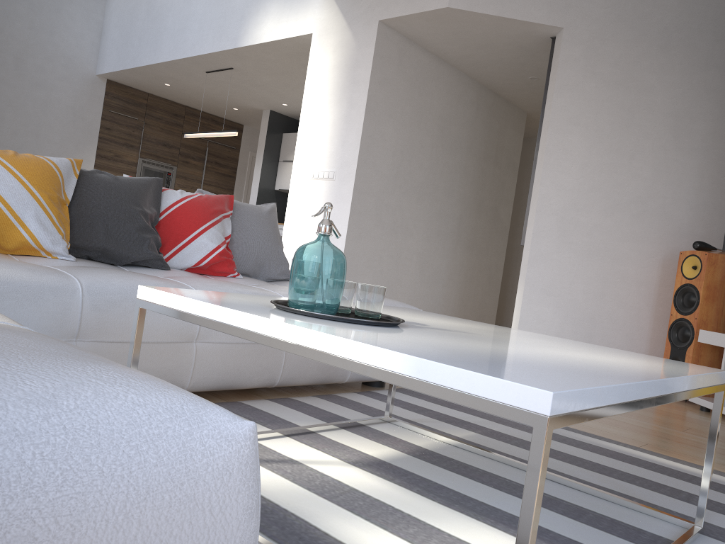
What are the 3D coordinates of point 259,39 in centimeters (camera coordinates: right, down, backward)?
(-97, -218, -590)

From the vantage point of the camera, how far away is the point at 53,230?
230cm

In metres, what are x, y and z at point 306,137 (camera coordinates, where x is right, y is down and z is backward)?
(-0.47, -1.14, -5.34)

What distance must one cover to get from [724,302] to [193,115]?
24.4 feet

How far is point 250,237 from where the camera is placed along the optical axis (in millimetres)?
3132

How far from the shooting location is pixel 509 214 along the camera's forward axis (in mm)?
6808

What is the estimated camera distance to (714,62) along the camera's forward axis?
461cm

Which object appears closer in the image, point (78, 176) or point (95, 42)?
point (78, 176)

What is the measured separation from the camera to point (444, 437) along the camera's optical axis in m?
2.18

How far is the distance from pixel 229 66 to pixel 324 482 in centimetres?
604

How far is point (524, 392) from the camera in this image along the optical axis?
862 millimetres

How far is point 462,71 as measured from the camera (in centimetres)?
583

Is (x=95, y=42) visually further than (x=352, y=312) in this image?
Yes

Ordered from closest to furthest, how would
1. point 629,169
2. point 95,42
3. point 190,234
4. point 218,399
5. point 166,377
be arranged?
point 166,377 → point 218,399 → point 190,234 → point 629,169 → point 95,42

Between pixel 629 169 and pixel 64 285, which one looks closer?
pixel 64 285

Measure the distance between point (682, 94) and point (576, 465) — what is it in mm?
3539

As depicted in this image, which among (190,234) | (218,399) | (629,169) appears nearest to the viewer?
(218,399)

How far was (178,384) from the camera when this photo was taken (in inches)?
83.5

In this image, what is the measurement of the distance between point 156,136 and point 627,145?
21.3ft

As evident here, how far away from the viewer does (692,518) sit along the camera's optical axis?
5.78 ft

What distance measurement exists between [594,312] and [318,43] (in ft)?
10.3

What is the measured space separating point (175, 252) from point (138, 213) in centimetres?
25

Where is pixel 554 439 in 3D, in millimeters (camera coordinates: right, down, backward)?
(757, 659, -2472)
